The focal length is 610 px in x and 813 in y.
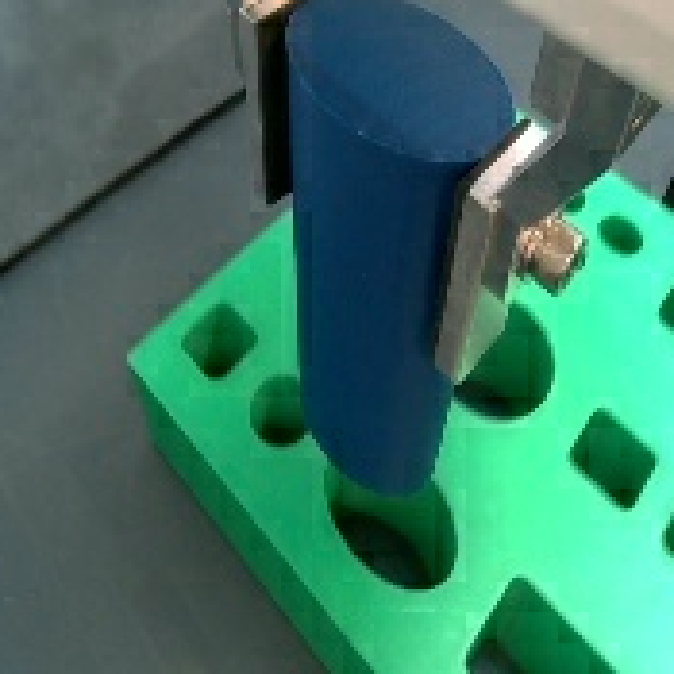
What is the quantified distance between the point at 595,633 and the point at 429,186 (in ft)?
0.472

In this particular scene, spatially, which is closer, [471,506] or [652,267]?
[471,506]

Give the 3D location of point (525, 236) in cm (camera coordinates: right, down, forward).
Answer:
(3.6, -1.4, 11.7)

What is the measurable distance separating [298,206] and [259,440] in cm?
10.7

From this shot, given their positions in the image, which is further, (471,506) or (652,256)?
(652,256)

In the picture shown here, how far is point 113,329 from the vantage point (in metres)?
0.327

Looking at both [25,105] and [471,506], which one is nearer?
[471,506]

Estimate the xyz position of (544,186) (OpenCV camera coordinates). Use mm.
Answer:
(38, -20, 110)

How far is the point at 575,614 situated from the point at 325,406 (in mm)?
108

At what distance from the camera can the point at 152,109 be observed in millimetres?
392

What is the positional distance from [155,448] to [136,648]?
0.073 meters

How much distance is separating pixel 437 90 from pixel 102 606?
0.214 meters

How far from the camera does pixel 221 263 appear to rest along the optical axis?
1.154 feet

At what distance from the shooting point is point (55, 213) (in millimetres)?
360

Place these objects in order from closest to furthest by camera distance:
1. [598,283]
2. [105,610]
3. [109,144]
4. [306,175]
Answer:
[306,175] → [105,610] → [598,283] → [109,144]

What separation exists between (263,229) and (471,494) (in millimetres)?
193

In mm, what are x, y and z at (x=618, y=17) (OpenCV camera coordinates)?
(31, -26, 66)

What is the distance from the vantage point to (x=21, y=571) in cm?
26.0

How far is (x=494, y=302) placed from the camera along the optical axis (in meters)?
0.133

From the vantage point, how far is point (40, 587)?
0.257 m

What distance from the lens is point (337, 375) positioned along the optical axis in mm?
163

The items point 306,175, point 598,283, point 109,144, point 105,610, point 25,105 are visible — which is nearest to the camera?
point 306,175

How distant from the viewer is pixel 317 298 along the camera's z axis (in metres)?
0.154
